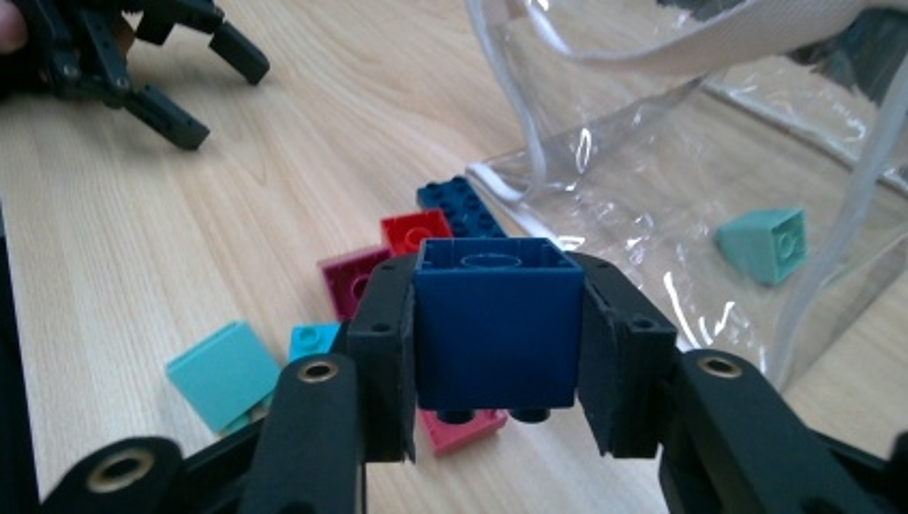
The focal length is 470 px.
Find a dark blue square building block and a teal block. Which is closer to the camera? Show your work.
Dark blue square building block: pixel (497, 322), depth: about 8.7 cm
Teal block: pixel (763, 245), depth: about 25.3 cm
Depths: 8.7 < 25.3
Closer to the camera: dark blue square building block
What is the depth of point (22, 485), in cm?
17.1
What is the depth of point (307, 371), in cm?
6.8
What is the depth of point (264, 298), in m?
0.22
